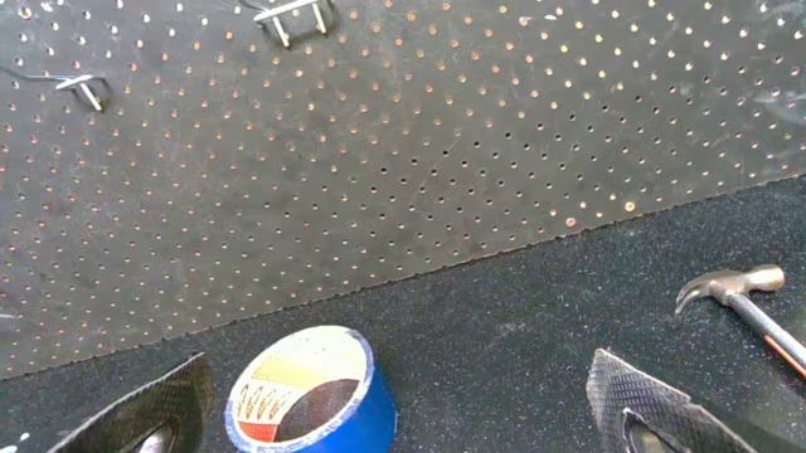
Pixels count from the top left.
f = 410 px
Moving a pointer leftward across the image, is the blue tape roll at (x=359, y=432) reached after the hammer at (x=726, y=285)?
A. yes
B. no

A.

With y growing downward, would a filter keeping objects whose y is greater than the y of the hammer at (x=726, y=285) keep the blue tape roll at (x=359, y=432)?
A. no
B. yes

B.

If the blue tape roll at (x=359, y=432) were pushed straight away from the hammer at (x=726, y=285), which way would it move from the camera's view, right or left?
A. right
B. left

B.

